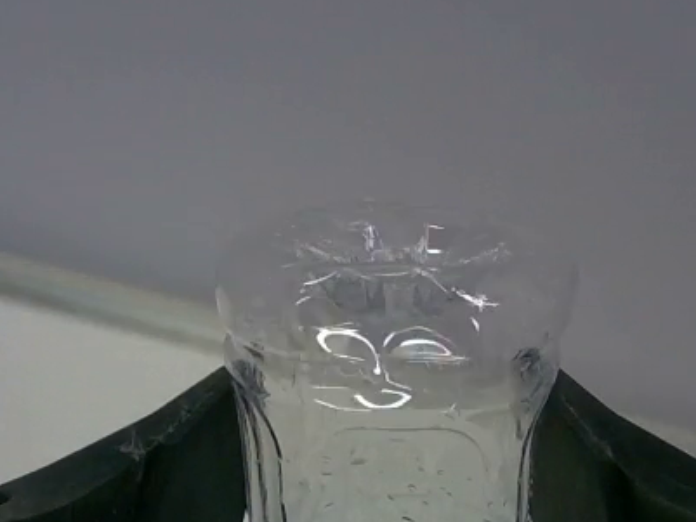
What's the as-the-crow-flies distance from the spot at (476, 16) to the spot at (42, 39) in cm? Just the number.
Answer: 28.4
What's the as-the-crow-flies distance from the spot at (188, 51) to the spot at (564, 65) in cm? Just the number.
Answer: 22.8
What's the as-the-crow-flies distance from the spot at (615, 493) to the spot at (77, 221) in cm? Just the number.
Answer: 59.7
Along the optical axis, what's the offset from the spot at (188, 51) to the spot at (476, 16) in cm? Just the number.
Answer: -7.4
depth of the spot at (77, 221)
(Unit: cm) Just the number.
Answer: 60.8
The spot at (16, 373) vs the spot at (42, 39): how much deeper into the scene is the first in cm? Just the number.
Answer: 17.5
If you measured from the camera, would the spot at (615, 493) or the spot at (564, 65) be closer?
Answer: spot at (615, 493)
